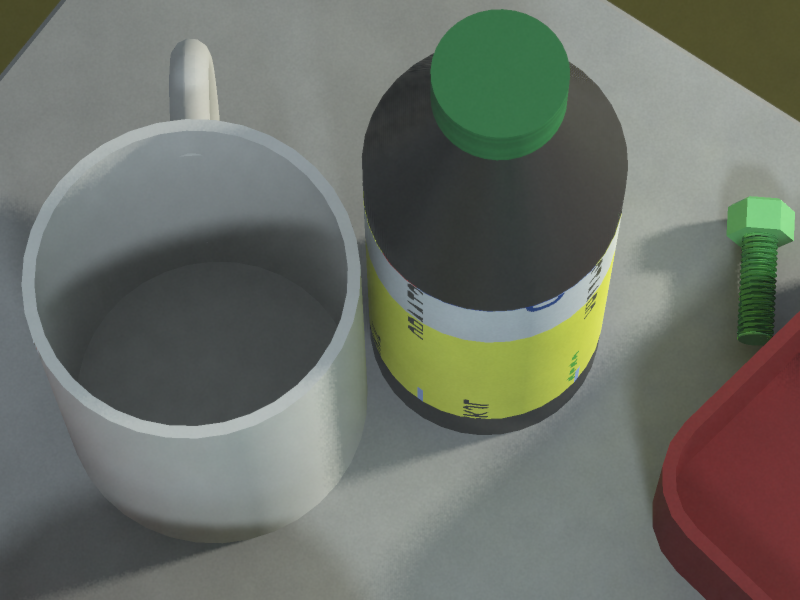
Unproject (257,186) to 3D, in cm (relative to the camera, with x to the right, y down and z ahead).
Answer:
(-3.5, -2.8, 75.1)

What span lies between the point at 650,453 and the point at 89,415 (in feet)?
0.543

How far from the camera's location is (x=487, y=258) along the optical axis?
2.234 feet

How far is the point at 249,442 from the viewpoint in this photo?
710 millimetres

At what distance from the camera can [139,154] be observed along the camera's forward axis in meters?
0.730

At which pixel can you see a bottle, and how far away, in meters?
(491, 225), 0.674 meters

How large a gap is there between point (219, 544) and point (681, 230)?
0.151 m

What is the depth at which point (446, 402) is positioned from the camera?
77.7 cm

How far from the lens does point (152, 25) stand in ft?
2.748

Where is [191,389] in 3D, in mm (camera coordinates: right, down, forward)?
(-55, 24, 799)

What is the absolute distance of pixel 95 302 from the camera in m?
0.790

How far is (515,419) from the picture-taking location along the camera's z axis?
0.788m

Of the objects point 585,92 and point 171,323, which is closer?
point 585,92

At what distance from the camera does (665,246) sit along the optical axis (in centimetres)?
81.5

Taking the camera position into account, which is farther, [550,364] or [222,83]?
[222,83]

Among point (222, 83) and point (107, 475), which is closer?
point (107, 475)

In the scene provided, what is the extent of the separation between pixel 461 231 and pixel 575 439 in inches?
5.34

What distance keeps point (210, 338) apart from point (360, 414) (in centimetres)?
5.0
